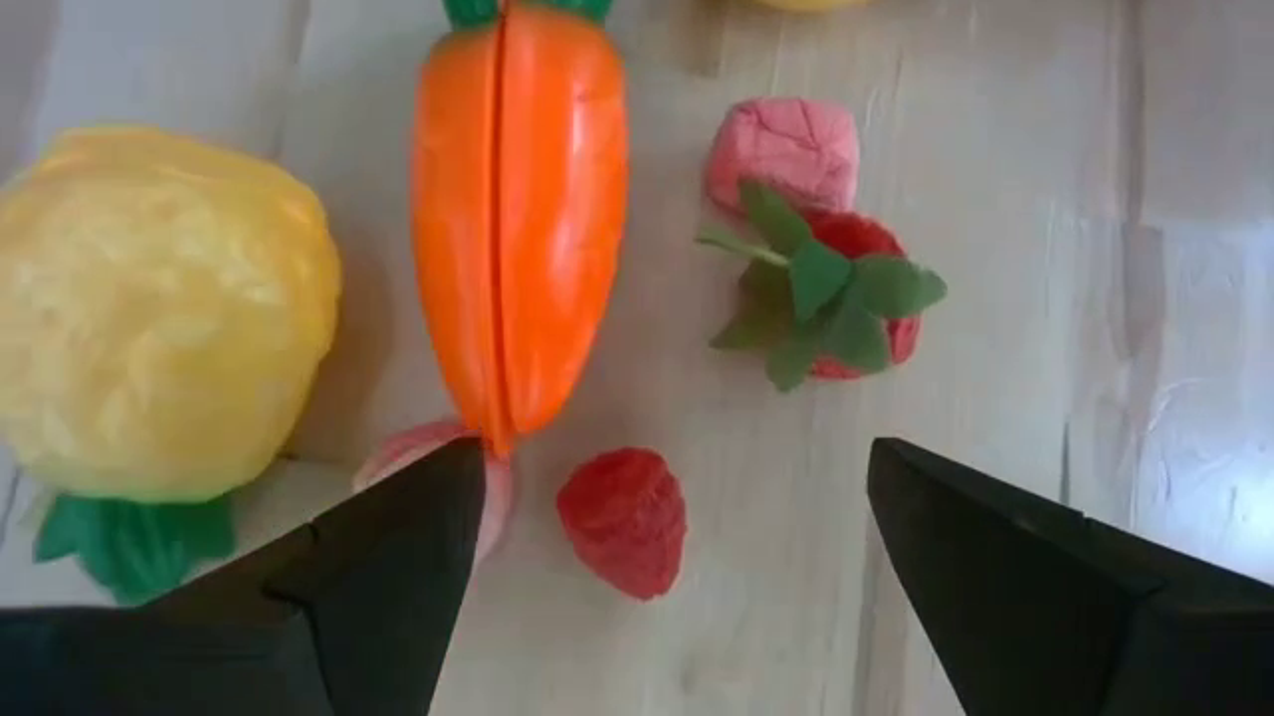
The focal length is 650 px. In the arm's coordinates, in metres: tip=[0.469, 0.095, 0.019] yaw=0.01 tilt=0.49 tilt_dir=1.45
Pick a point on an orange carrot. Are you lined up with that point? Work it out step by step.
Orange carrot: pixel (514, 221)
Spot straight below the gripper: (677, 463)
Offset right in the image ≈ -0.030 m
Offset up in the image ≈ 0.036 m
Image right, in the arm's axes = (cos(yaw), sin(yaw)) = (cos(0.01), sin(0.01)) = (1.000, 0.010)
Image up, in the arm's axes = (-sin(yaw), cos(yaw)) = (-0.010, 1.000)
Move = offset right · image right + offset up · image up = -0.030 · (1.000, 0.010) + 0.036 · (-0.010, 1.000) = (-0.030, 0.036) m
Target = tip + move = (0.469, 0.095) + (-0.030, 0.036) = (0.439, 0.131) m
Distance to move = √((-0.030)² + 0.036²) = 0.047 m
Lined up (within 0.02 m)? 0.047 ≥ 0.02, so no
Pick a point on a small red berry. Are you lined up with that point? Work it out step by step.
Small red berry: pixel (622, 522)
Spot straight below the gripper: (677, 463)
Offset right in the image ≈ -0.012 m
Offset up in the image ≈ -0.010 m
Image right, in the arm's axes = (cos(yaw), sin(yaw)) = (cos(0.01), sin(0.01)) = (1.000, 0.010)
Image up, in the arm's axes = (-sin(yaw), cos(yaw)) = (-0.010, 1.000)
Move = offset right · image right + offset up · image up = -0.012 · (1.000, 0.010) + (-0.010) · (-0.010, 1.000) = (-0.012, -0.010) m
Target = tip + move = (0.469, 0.095) + (-0.012, -0.010) = (0.457, 0.085) m
Distance to move = √((-0.012)² + (-0.010)²) = 0.016 m
Lined up (within 0.02 m)? 0.016 < 0.02, so yes
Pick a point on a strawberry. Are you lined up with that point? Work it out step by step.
Strawberry: pixel (827, 299)
Spot straight below the gripper: (677, 463)
Offset right in the image ≈ 0.021 m
Offset up in the image ≈ 0.029 m
Image right, in the arm's axes = (cos(yaw), sin(yaw)) = (cos(0.01), sin(0.01)) = (1.000, 0.010)
Image up, in the arm's axes = (-sin(yaw), cos(yaw)) = (-0.010, 1.000)
Move = offset right · image right + offset up · image up = 0.021 · (1.000, 0.010) + 0.029 · (-0.010, 1.000) = (0.021, 0.029) m
Target = tip + move = (0.469, 0.095) + (0.021, 0.029) = (0.490, 0.124) m
Distance to move = √(0.021² + 0.029²) = 0.036 m
Lined up (within 0.02 m)? 0.036 ≥ 0.02, so no
